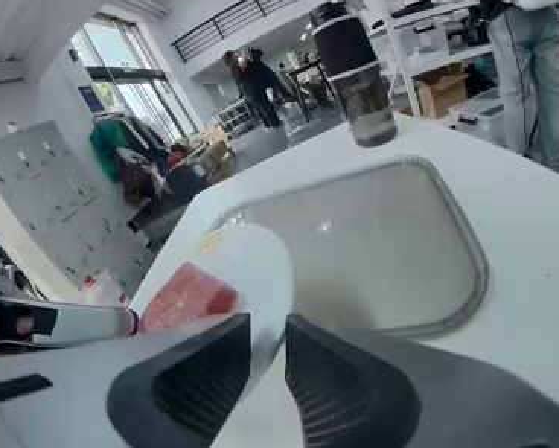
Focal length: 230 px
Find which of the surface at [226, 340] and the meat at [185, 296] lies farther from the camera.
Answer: meat at [185, 296]
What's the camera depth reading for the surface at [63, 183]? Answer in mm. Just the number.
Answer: 1569
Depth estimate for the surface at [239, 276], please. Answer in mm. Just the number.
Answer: 154
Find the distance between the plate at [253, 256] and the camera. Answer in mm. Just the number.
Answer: 154
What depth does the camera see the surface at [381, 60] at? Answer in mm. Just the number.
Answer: 1594
